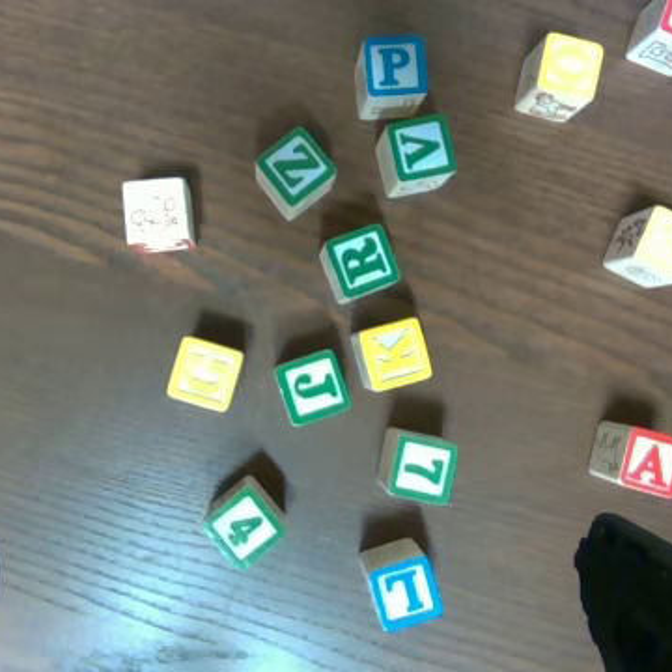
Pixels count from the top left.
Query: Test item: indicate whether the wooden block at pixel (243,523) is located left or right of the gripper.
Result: Left
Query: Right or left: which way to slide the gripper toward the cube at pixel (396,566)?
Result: Right
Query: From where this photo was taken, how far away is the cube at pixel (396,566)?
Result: 28.9 cm
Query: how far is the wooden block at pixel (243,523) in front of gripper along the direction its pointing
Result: 14.8 cm
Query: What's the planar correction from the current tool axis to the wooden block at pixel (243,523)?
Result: 1.8 cm to the left, 13.4 cm down
